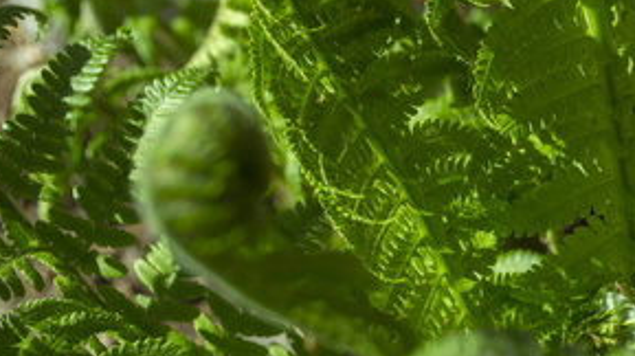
- true width of the small fern sprout at x=207, y=174: 3.2 centimetres.
